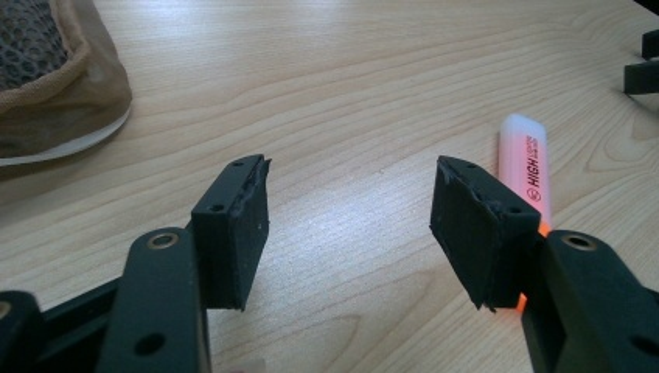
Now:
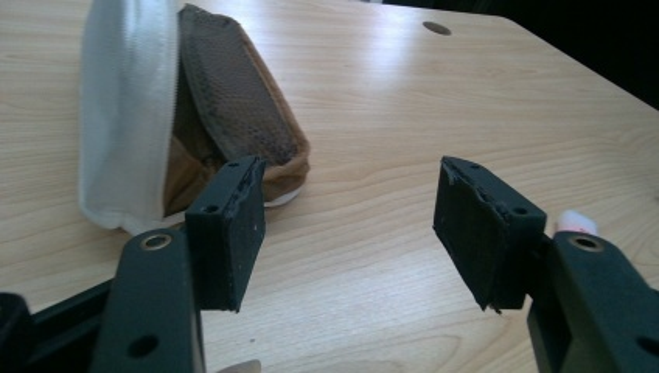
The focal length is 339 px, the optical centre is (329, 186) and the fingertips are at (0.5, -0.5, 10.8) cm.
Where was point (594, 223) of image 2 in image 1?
[543, 126]
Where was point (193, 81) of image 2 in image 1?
out of view
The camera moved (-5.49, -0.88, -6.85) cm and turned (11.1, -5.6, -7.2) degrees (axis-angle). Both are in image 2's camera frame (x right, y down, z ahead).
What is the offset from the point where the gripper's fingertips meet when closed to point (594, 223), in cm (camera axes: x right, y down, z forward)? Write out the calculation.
Same point in image 1: (543, 126)
Lens distortion: small
Corrected for the turn = (543, 126) rotated by (-11.1, 5.6, 7.2) degrees = (593, 221)
Parallax in y = 221 - 223 = -2 px, too small to triangulate
Estimated depth ≈ 25.9 cm
Right of the camera ≈ 20.5 cm
Down from the camera ≈ 2.8 cm
Offset = (right, down, depth) - fingertips = (20.5, 2.8, 25.9) - (0.5, -0.5, 10.8) = (20.0, 3.3, 15.1) cm
Would closing now pinch that exact spot? no
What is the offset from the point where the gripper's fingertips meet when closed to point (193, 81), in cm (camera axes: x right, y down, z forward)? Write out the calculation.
Same point in image 1: out of view, so can't triangulate
Estimated depth ≈ 18.6 cm
Right of the camera = (x - centre x) × depth / focal length = (193 - 329) × 18.6 / 339 = -7.5 cm
Down from the camera = (y - centre y) × depth / focal length = (81 - 186) × 18.6 / 339 = -5.8 cm
Offset = (right, down, depth) - fingertips = (-7.5, -5.8, 18.6) - (0.5, -0.5, 10.8) = (-8.0, -5.3, 7.8) cm
Would closing now pinch that exact spot? no
